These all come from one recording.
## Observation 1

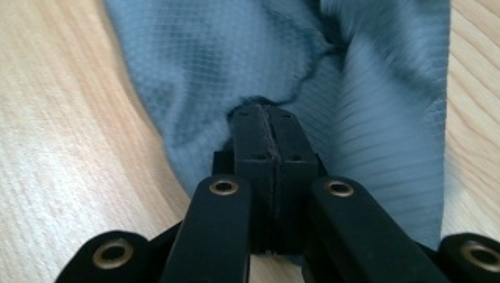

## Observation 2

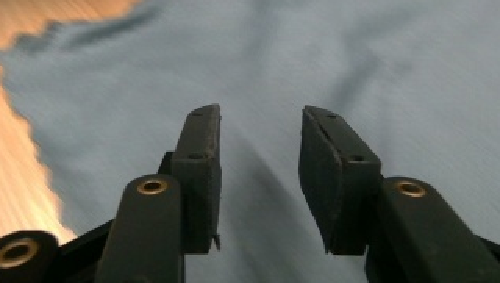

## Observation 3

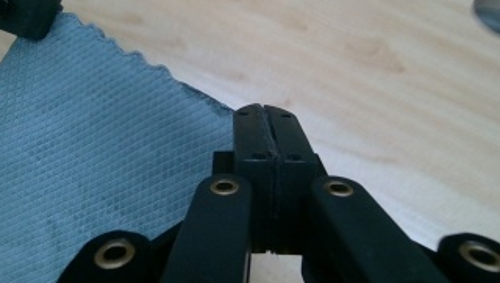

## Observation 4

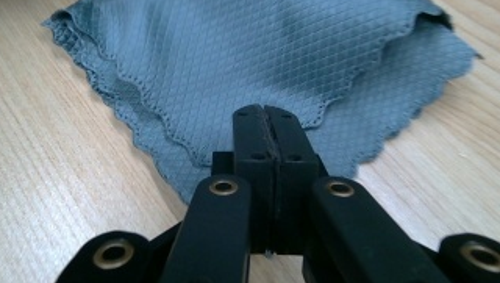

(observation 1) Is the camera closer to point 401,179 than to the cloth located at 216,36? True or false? True.
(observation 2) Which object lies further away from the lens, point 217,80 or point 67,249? Point 217,80, it's more distant.
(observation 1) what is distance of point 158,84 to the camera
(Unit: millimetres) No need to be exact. 98 mm or so.
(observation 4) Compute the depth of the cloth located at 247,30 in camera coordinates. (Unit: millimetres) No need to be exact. 113 mm or so.
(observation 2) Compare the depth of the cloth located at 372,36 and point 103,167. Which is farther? The cloth located at 372,36, it's more distant.
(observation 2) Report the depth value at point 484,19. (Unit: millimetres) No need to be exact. Point 484,19 sits about 162 mm away.
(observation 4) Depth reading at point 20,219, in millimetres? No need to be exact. Looks like 107 mm.
